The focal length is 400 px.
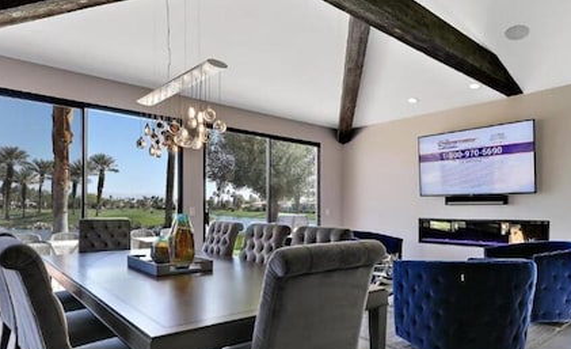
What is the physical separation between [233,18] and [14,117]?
106 inches

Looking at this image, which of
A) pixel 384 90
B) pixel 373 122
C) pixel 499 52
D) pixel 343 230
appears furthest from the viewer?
pixel 373 122

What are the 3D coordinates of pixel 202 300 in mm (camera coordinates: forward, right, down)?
(1884, -380, 586)

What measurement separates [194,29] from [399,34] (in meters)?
2.15

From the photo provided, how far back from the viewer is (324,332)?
5.28 ft

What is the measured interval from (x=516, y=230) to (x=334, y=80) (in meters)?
3.34

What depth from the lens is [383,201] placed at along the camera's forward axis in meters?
7.20

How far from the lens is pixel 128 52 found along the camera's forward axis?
182 inches

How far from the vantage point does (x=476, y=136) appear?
5804 mm

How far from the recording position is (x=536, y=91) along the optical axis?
531 centimetres

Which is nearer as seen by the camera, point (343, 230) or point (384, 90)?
point (343, 230)

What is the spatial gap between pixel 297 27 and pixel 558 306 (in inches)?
157

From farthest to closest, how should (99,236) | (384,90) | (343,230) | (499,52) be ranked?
1. (384,90)
2. (499,52)
3. (99,236)
4. (343,230)

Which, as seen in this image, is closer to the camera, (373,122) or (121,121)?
(121,121)

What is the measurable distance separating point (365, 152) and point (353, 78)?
78.6 inches

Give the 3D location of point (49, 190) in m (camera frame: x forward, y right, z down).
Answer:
(4.79, -2.72, 0.19)

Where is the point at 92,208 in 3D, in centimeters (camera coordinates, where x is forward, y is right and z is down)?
(503, -234, 42)

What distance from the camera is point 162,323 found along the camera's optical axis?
1534 mm

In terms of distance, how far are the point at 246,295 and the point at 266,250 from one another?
1360 mm

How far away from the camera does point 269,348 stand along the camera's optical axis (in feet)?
4.78

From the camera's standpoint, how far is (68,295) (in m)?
3.16

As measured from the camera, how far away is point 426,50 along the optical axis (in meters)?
4.04

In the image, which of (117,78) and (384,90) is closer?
(117,78)
